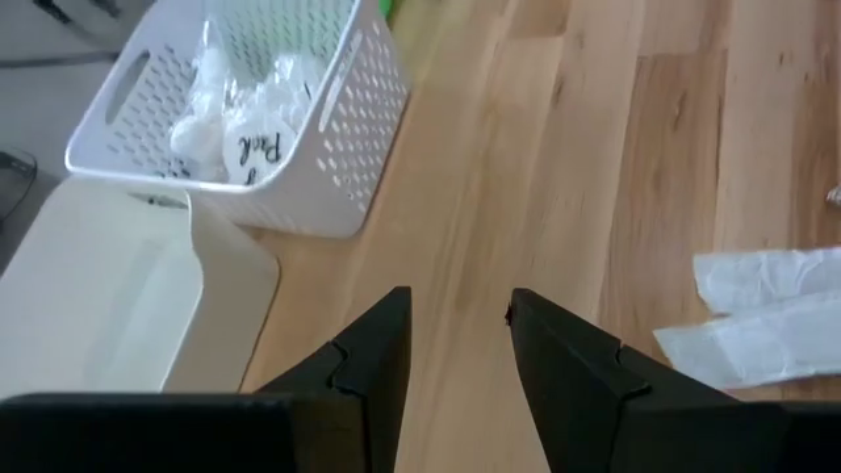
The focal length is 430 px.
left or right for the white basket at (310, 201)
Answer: left
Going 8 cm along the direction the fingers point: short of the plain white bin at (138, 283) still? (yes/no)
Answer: yes
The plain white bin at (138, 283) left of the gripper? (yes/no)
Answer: yes
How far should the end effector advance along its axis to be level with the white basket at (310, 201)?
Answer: 118 mm
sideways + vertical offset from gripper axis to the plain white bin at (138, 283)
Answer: 224 mm to the left; 83 mm down
